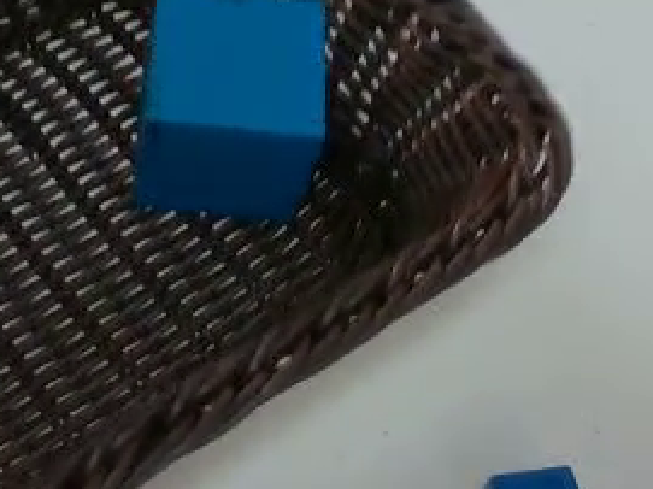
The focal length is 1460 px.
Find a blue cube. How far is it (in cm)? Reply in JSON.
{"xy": [232, 112], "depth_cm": 46.9}
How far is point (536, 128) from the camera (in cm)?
43.7
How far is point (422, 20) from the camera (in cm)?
47.6
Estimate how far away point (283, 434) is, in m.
0.52
